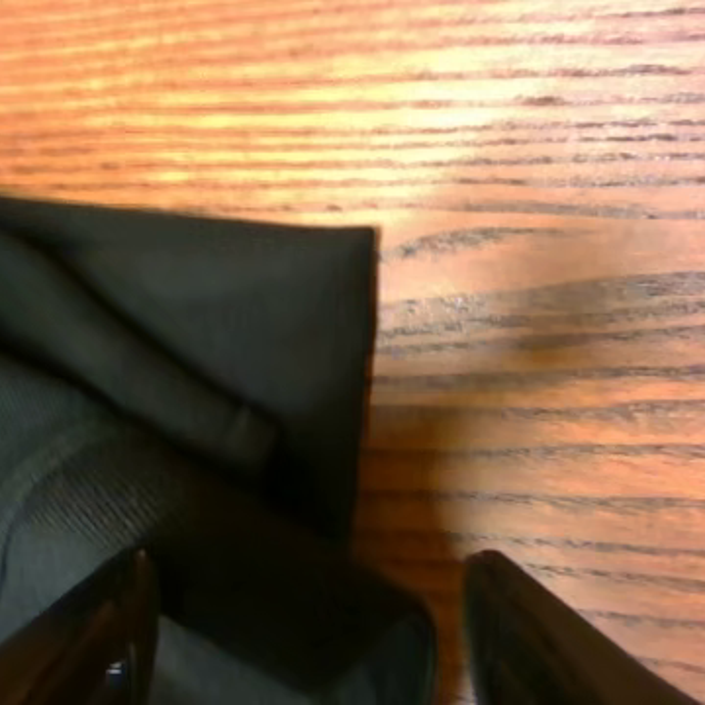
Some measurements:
- Would the hand remain short of the black cloth at (20,388) following a 10 cm forward move along its axis?
= no
- Calculate the gripper-frame translation, excluding approach, that aligns the gripper with the black cloth at (20,388). Report lengths in cm.
= left 6.3, up 0.6
